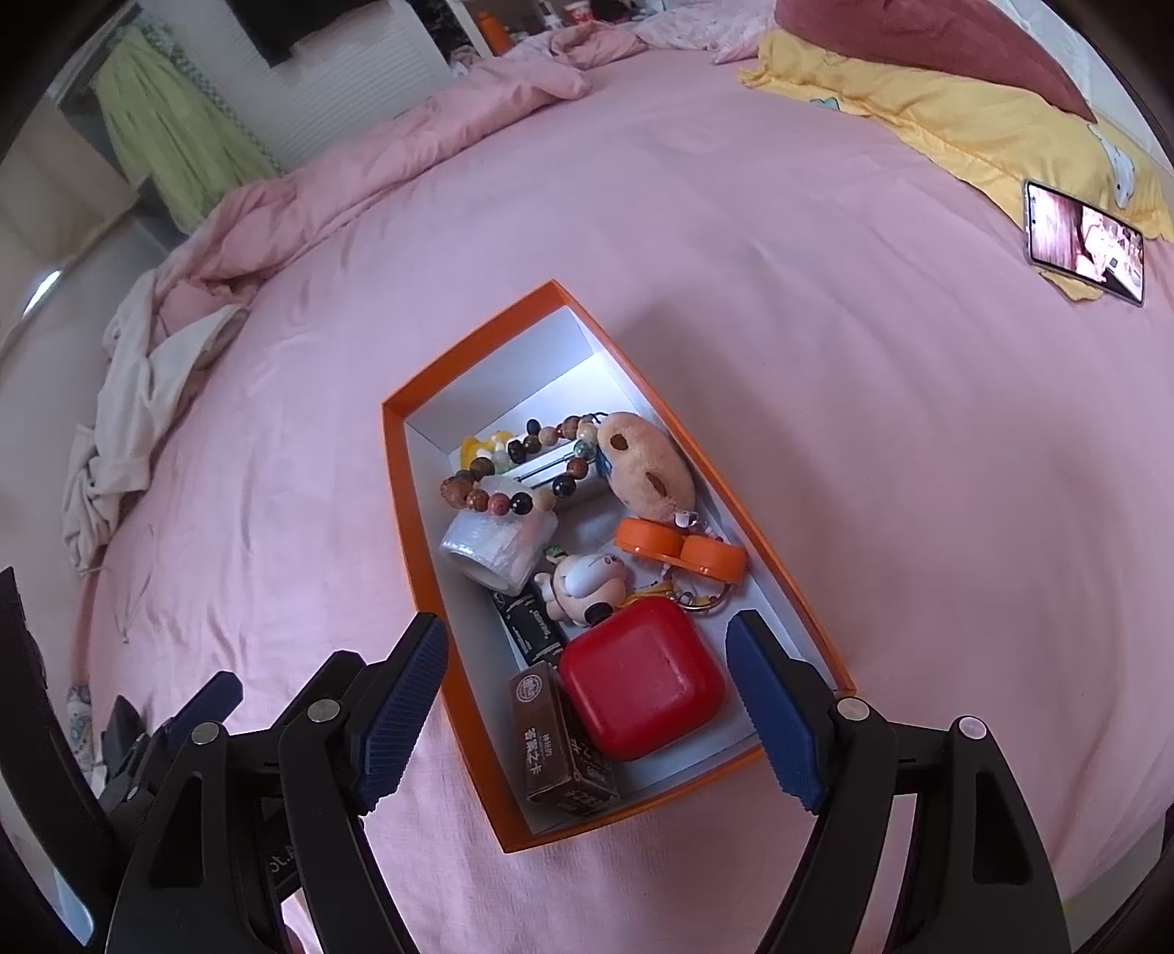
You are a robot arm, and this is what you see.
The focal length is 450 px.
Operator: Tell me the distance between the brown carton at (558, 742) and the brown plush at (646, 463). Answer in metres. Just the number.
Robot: 0.108
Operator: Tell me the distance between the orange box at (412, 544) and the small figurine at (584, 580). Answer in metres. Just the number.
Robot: 0.080
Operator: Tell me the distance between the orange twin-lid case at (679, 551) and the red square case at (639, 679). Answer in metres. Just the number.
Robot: 0.059
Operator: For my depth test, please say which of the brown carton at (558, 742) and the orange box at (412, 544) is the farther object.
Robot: orange box
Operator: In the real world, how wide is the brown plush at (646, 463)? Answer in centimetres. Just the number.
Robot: 3.1
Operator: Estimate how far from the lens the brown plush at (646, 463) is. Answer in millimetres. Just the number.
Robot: 173
